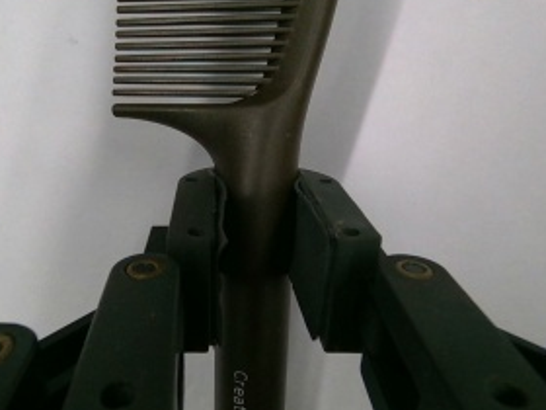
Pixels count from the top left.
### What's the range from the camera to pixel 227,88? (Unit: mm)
about 88 millimeters

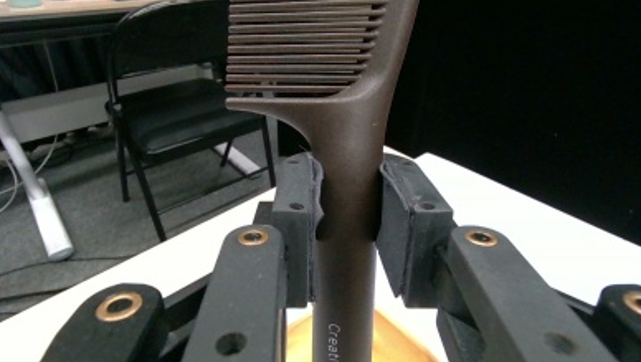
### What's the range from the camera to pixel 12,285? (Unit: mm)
about 1069 millimeters

